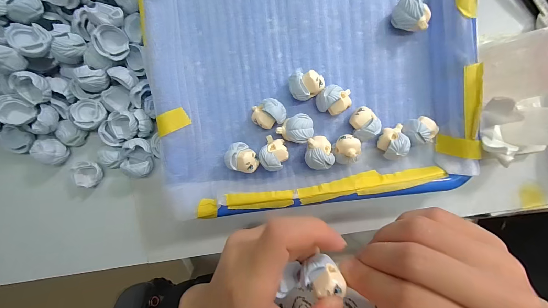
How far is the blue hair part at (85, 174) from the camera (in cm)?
20.9
